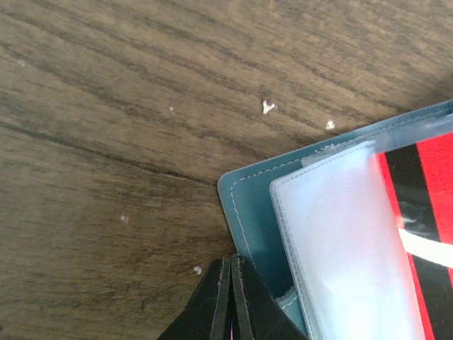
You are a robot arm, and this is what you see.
> Want the red VIP card seen at (417, 170) farther from the image centre? Push it from which side, left or right?
left
> If the image were rotated a full 360 degrees, which side would the red VIP card seen at (417, 170) be on, right or left?
right
> Would turning the camera left swing it toward or away from the card holder seen at (347, 254)?
away from
